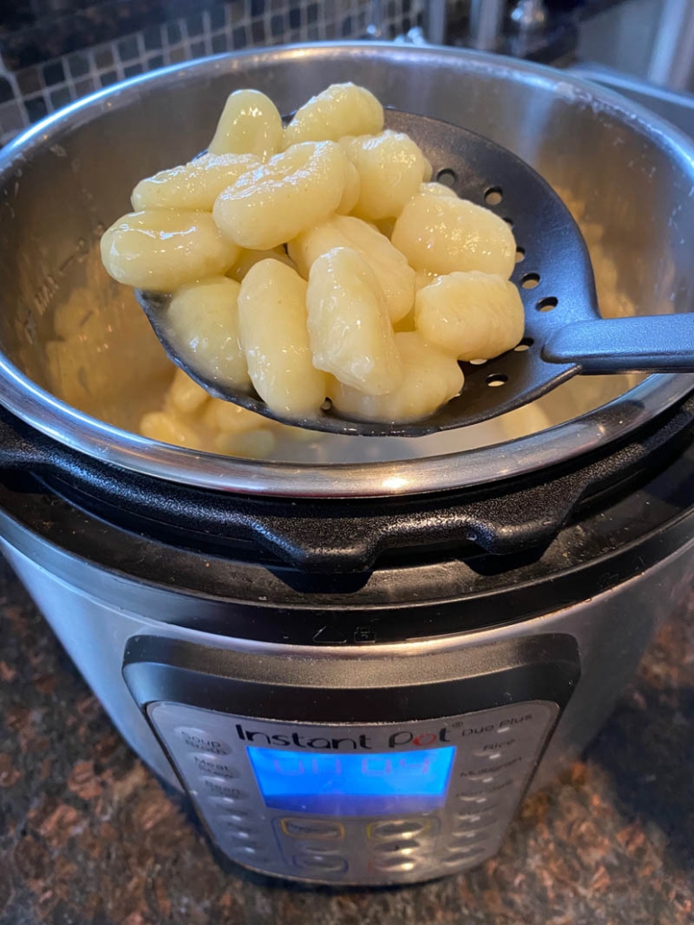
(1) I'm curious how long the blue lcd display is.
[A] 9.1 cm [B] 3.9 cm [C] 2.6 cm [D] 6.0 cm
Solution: [D]
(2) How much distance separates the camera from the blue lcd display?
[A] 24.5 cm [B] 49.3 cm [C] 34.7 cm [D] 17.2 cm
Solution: [C]
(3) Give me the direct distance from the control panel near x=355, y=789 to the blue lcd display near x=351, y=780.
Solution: 0.7 cm
